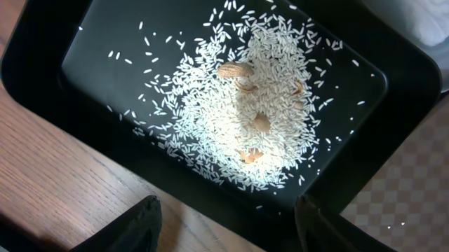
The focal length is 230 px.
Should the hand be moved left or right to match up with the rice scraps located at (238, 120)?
right

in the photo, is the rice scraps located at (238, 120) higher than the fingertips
yes

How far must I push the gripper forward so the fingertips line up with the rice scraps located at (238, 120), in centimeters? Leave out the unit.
10.9

